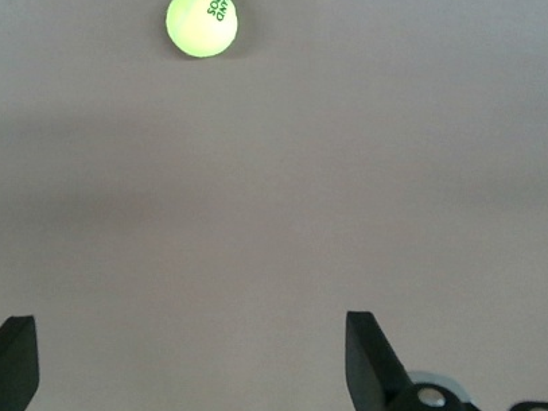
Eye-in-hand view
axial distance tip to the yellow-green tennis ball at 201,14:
0.335 m
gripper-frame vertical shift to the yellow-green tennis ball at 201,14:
up by 0.140 m
